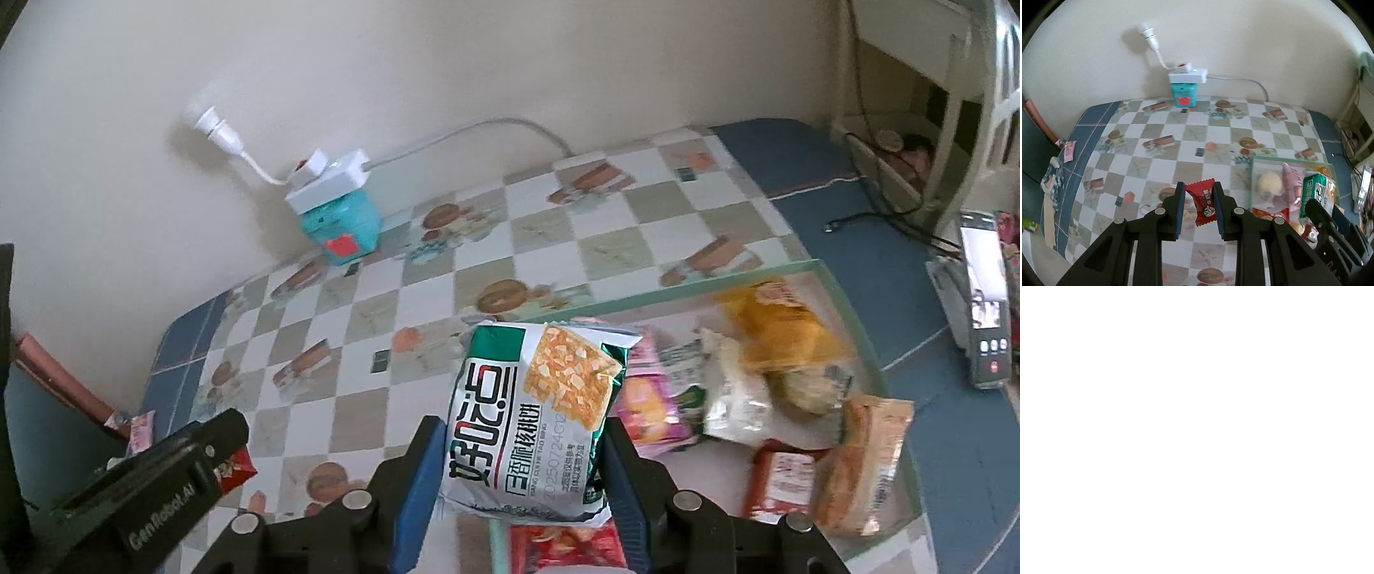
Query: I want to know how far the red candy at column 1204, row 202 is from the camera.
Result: 11.1 centimeters.
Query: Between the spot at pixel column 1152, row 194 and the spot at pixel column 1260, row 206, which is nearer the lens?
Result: The spot at pixel column 1260, row 206.
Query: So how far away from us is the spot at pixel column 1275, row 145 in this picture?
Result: 34.3 centimeters.
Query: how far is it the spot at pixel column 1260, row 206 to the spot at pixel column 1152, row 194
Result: 24.0 centimeters.
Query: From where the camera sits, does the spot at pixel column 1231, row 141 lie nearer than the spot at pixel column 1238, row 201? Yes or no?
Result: No.
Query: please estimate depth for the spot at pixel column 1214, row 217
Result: 11.1 centimeters.
